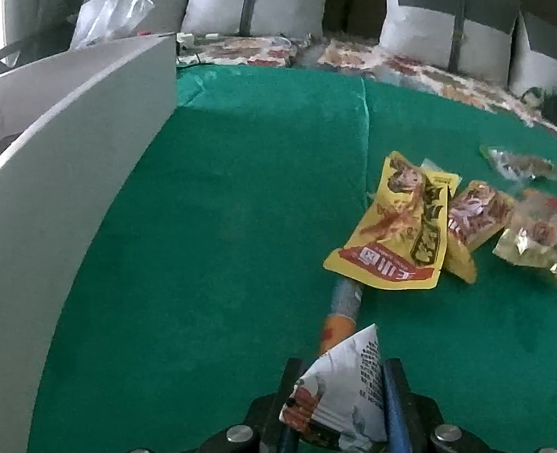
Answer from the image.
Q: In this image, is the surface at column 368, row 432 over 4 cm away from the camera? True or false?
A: true
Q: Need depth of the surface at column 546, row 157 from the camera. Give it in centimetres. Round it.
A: around 43 cm
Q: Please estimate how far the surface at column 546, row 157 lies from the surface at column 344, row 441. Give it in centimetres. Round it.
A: around 57 cm
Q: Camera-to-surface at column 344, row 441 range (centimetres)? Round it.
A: around 8 cm
